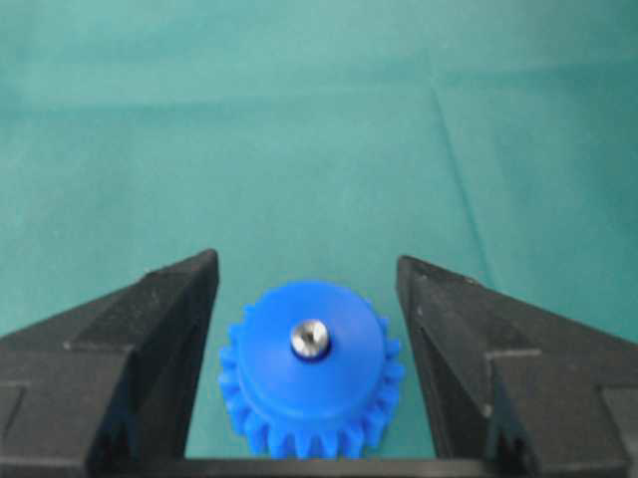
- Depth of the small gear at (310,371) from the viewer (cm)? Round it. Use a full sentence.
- The small gear at (310,371) sits 21 centimetres from the camera.
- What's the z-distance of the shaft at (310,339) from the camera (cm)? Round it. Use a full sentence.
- The shaft at (310,339) lies at roughly 21 centimetres from the camera.
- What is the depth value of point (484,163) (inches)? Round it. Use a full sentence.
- Point (484,163) has a depth from the camera of 12 inches.
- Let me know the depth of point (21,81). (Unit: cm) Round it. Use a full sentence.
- The depth of point (21,81) is 34 centimetres.
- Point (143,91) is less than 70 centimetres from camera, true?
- Yes
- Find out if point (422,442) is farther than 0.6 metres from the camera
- No
